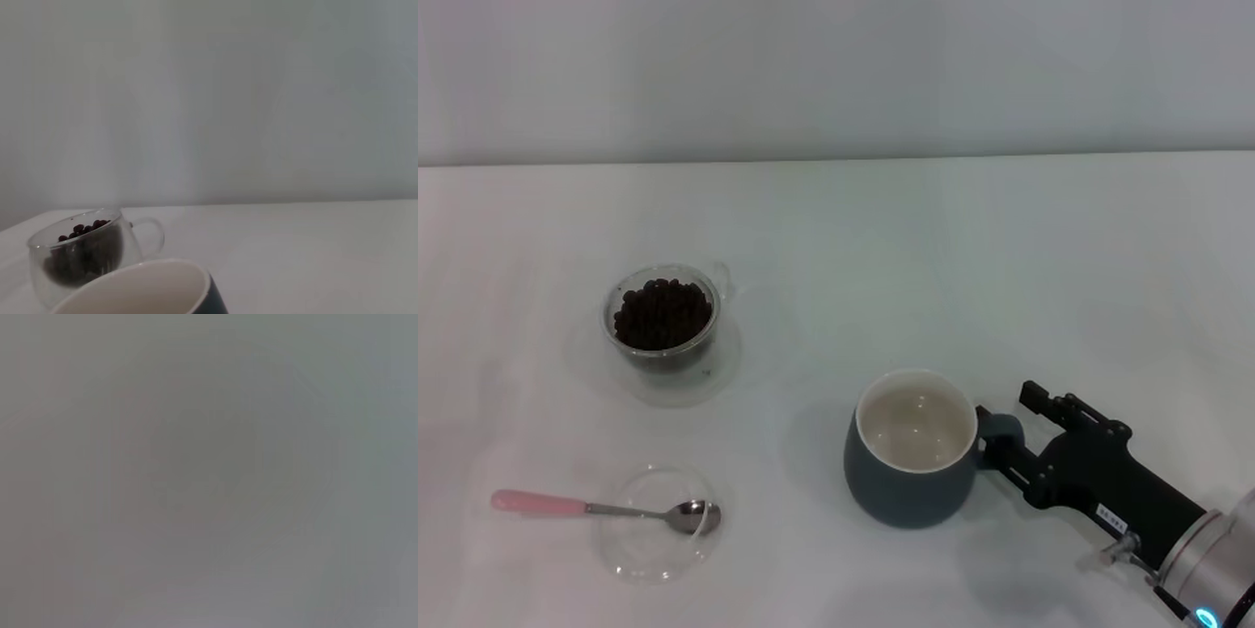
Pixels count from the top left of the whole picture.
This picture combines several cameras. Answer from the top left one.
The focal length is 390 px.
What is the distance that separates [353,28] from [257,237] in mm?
282

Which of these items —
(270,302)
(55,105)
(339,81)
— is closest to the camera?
(270,302)

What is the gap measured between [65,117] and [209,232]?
0.34 meters

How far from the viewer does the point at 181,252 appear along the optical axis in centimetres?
50.6

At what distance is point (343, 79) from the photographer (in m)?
0.50

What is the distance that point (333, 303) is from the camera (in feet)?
1.13

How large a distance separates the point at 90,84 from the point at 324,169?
396 millimetres

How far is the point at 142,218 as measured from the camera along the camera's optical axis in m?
0.66

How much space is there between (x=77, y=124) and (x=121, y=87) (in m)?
0.12

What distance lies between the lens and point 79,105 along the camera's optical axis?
2.222 ft

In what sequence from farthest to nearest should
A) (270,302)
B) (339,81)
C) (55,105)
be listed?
(55,105), (339,81), (270,302)

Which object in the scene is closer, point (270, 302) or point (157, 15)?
point (270, 302)

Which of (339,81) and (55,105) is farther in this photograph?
(55,105)

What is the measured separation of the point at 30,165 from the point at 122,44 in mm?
322

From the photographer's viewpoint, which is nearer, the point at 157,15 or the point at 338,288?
the point at 338,288

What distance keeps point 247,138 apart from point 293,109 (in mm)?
84

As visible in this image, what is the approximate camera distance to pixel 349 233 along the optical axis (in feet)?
1.52

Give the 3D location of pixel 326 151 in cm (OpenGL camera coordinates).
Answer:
(15.6, 0.9, -54.5)

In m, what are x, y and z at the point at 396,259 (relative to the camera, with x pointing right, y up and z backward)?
(0.179, -0.100, -0.392)

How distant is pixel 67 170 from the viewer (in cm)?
73.7

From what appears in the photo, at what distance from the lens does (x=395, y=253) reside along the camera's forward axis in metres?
0.40

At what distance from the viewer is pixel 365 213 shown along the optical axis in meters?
0.51

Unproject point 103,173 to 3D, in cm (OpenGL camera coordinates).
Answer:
(-19.7, -2.7, -71.0)
